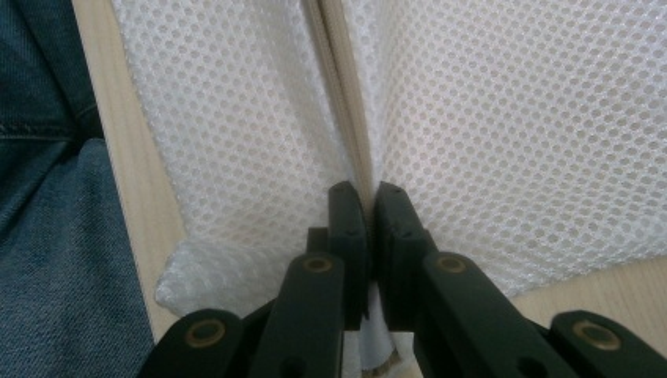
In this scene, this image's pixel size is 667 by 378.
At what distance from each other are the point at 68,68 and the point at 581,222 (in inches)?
10.77

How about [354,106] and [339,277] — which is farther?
[354,106]

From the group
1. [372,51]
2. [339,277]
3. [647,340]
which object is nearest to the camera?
[339,277]

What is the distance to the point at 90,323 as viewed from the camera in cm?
13.8

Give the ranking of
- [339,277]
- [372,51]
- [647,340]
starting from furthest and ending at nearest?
[647,340], [372,51], [339,277]

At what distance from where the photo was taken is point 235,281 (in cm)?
9.0

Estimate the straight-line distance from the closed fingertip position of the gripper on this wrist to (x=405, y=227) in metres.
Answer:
0.04

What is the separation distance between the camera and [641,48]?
3.95 inches

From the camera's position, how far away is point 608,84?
0.10 m

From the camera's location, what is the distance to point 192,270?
0.09 metres

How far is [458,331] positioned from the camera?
0.175 ft

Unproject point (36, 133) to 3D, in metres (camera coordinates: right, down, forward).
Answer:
(-0.167, -0.031, 0.191)

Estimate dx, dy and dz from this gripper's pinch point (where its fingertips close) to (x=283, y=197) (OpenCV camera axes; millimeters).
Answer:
(-22, -4, -17)

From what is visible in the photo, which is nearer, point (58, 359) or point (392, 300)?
point (392, 300)

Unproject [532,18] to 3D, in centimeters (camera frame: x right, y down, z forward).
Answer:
(6.1, -5.2, 10.3)

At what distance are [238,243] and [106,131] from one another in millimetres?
68

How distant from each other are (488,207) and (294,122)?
6.0 centimetres

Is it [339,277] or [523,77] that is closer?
[339,277]

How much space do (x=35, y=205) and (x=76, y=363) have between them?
0.08m

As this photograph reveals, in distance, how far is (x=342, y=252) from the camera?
0.07m

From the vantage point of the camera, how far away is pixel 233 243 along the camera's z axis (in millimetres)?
95

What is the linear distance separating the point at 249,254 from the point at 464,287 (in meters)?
0.06

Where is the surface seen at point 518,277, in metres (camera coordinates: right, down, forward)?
(0.053, 0.025, 0.096)

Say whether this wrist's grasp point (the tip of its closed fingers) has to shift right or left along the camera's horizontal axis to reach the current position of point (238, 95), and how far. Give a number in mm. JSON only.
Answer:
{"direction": "left", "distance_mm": 35}

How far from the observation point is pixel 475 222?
9.6cm

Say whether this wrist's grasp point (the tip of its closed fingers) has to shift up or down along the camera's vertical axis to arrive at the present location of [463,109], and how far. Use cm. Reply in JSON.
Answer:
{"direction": "up", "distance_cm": 3.0}

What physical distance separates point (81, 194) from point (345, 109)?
153mm
